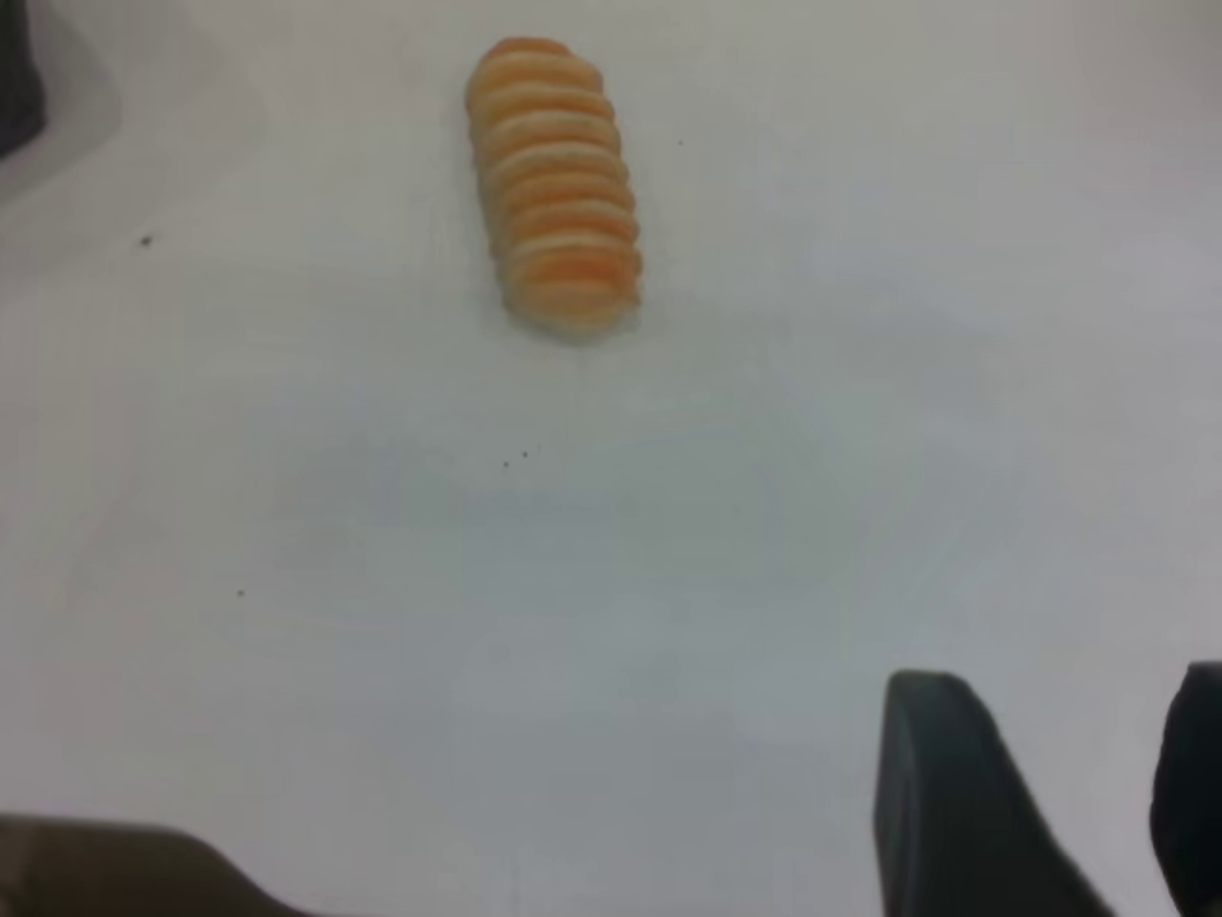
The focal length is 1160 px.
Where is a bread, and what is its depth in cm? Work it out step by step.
Location: (558, 199)
Opposite edges: (481, 199), (627, 171)
Size in pixels = √((627 − 481)² + (199 − 171)²) = 149 px
Physical size ≈ 6.4 cm
Distance from the camera = focal length × physical size / size in pixels = 1160 × 6.4 / 149 = 49.8 cm
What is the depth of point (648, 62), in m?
0.571
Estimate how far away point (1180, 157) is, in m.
0.558
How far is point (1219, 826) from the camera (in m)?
0.118
